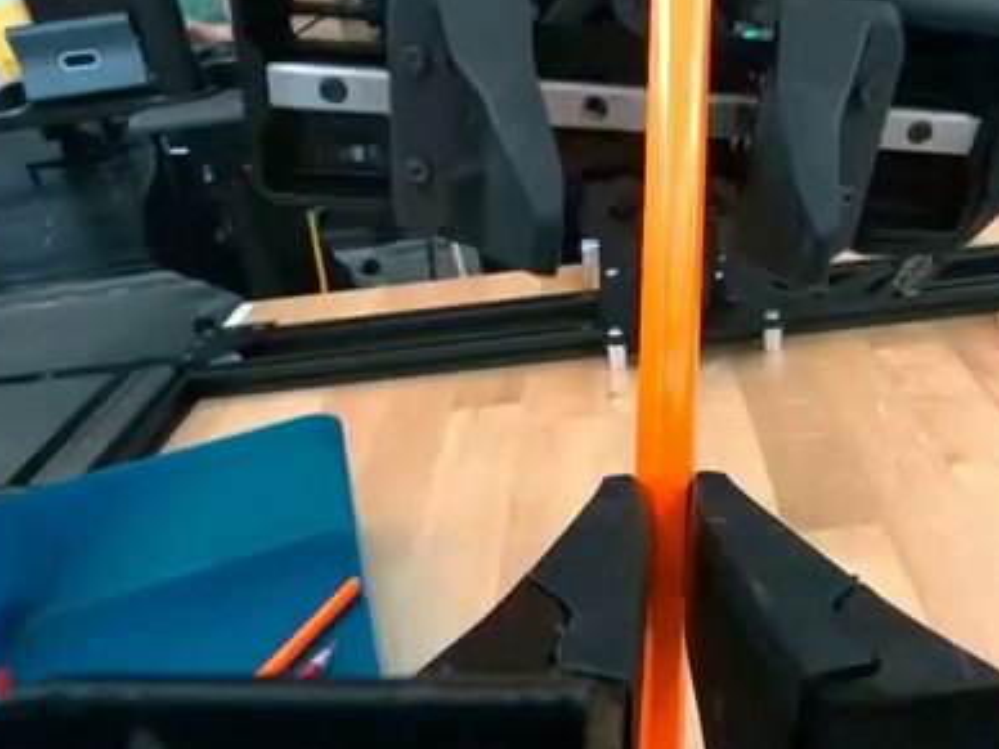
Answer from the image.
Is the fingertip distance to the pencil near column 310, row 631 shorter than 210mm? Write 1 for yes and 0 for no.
0
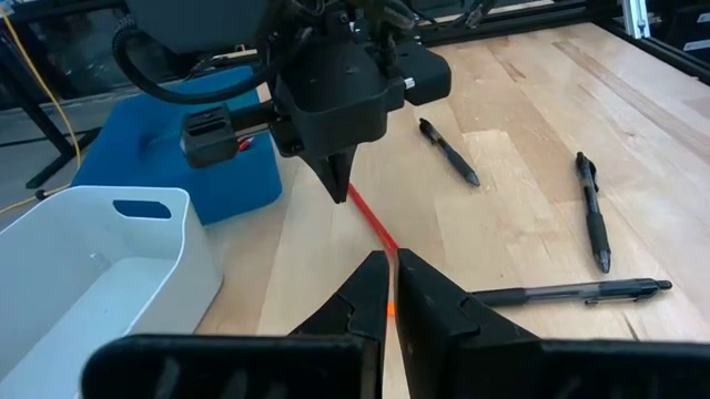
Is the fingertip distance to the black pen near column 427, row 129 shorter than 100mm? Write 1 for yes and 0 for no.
0
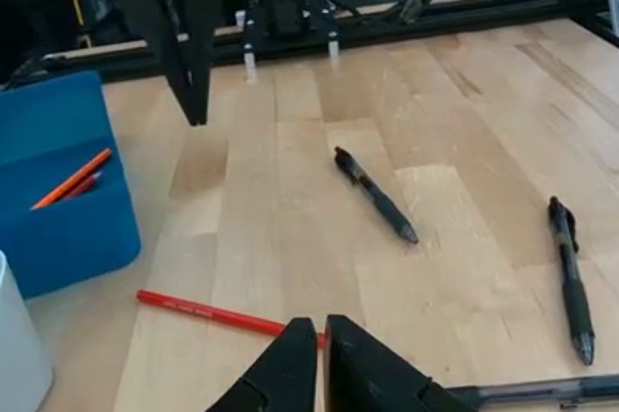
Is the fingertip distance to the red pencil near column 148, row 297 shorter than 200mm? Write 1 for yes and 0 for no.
0
